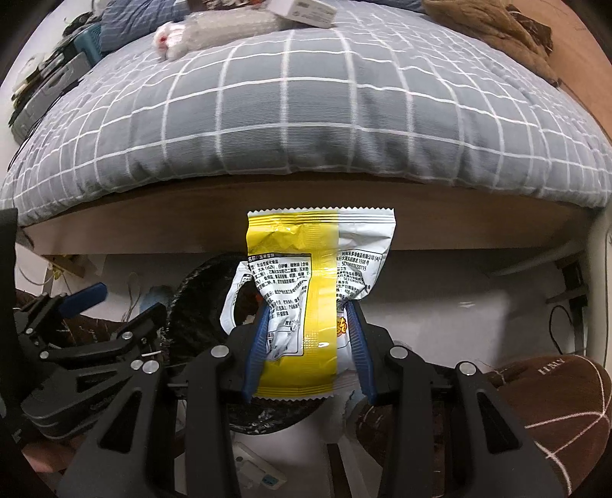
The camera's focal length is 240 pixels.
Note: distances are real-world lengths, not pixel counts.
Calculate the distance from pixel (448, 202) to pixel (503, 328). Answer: 62.0cm
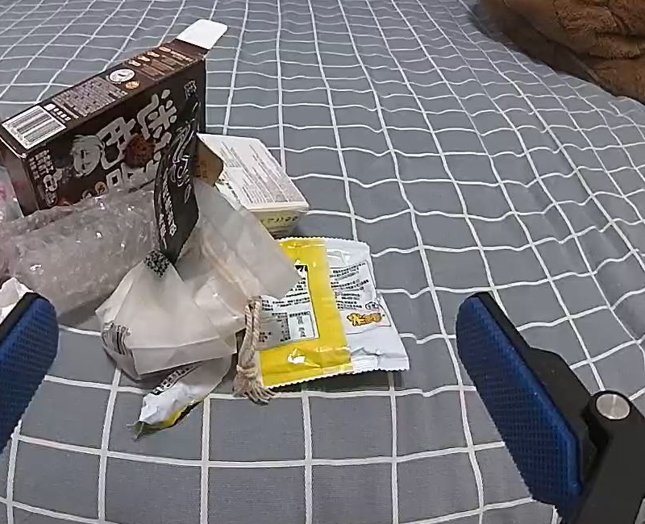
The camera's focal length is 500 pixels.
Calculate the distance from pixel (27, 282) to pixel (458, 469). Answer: 25.4cm
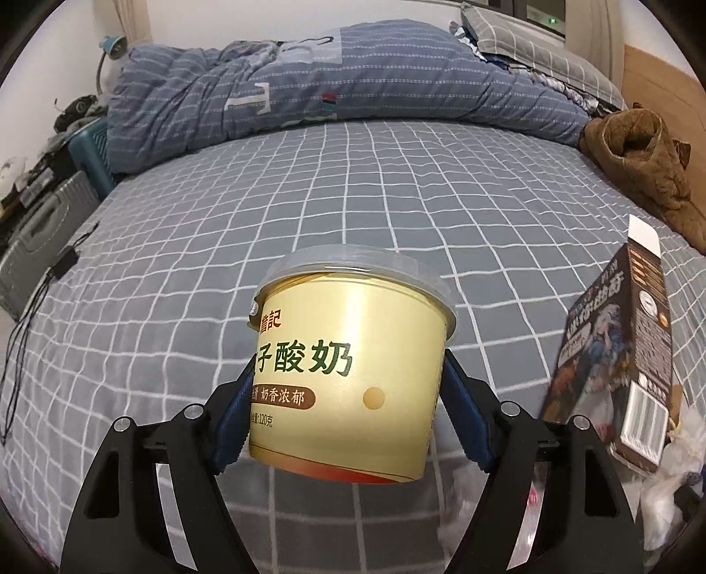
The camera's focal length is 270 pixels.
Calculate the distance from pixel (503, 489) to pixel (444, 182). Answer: 39.0cm
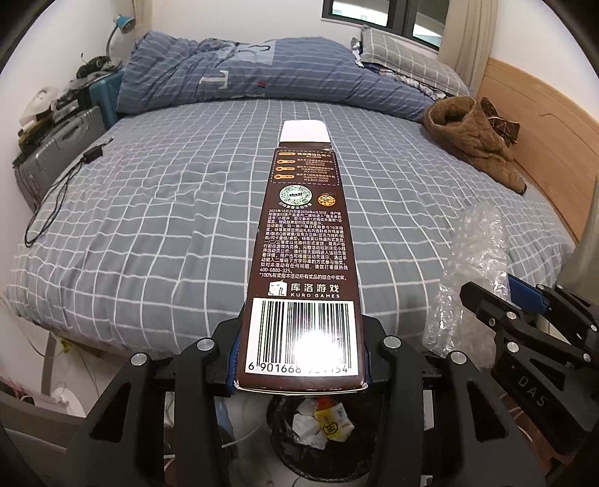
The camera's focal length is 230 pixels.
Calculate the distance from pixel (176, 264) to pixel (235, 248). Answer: 8.6cm
